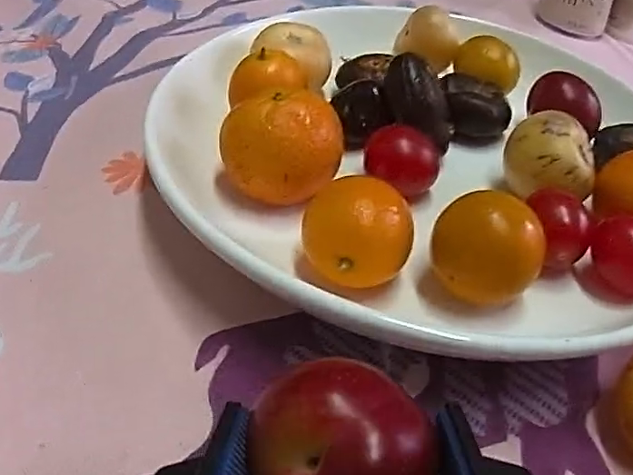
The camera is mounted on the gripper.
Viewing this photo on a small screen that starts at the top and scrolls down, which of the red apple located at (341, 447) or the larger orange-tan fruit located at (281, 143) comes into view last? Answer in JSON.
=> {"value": "the red apple"}
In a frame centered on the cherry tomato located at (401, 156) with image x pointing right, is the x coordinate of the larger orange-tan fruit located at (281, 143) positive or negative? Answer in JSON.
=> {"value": "negative"}
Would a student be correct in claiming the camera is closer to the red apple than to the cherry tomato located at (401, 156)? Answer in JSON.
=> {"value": "yes"}
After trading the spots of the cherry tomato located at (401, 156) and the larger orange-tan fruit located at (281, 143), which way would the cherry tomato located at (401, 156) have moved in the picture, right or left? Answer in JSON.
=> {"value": "left"}
